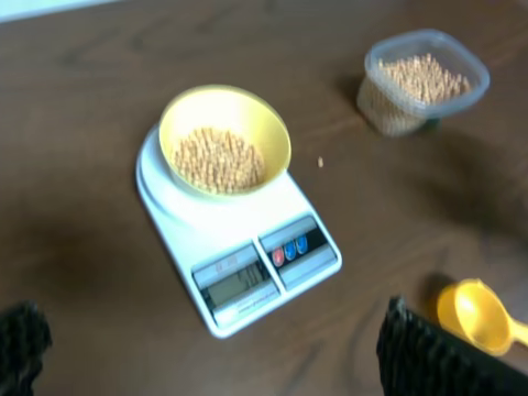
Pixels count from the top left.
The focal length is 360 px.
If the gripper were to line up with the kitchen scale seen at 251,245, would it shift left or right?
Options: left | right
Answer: right
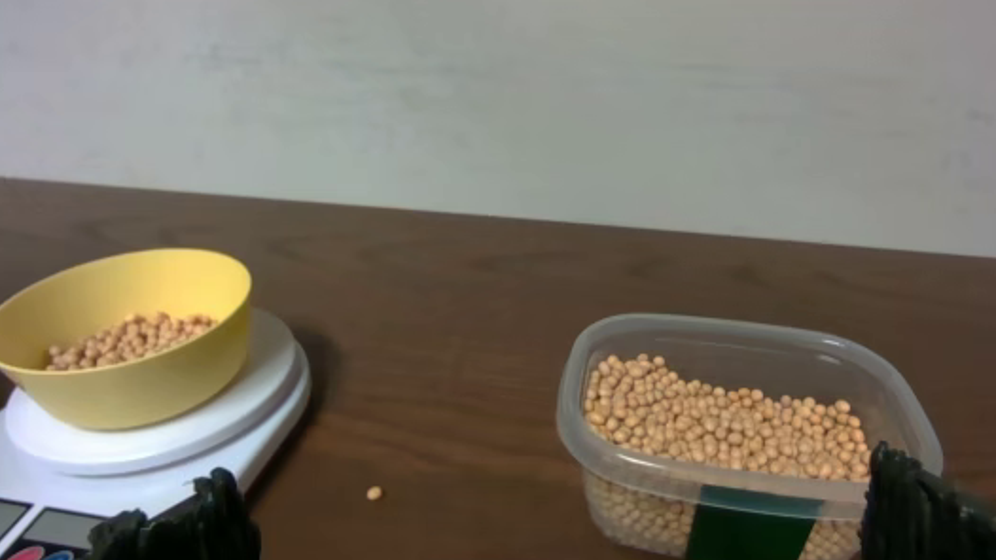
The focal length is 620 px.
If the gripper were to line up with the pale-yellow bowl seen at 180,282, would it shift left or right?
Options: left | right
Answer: left
